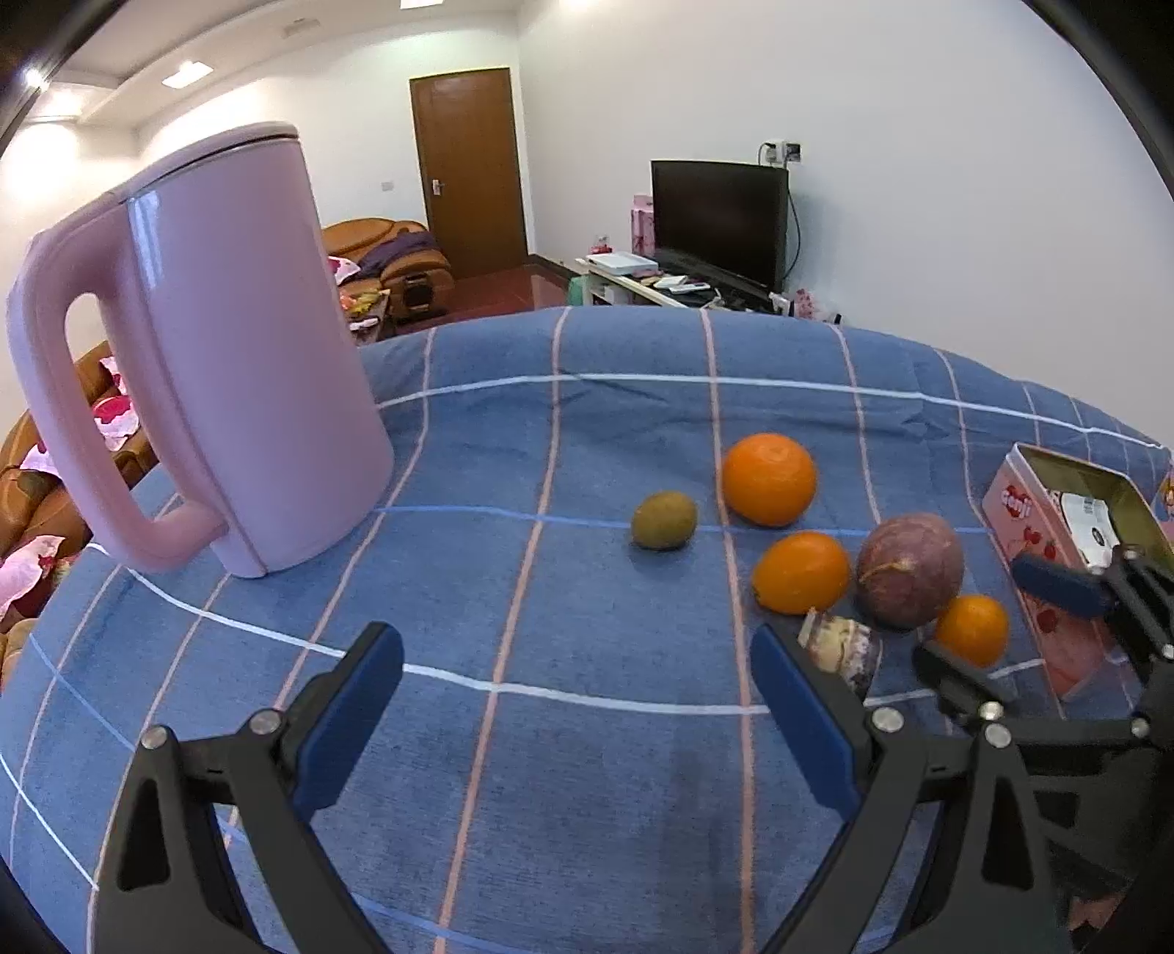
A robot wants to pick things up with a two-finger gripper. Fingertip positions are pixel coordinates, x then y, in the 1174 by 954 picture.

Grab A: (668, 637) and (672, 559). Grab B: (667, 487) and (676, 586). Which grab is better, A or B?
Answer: B

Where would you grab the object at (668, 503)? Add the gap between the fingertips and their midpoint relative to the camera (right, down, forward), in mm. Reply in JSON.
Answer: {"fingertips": [[610, 517], [715, 545]], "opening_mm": 50, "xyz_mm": [40, 13, 200]}

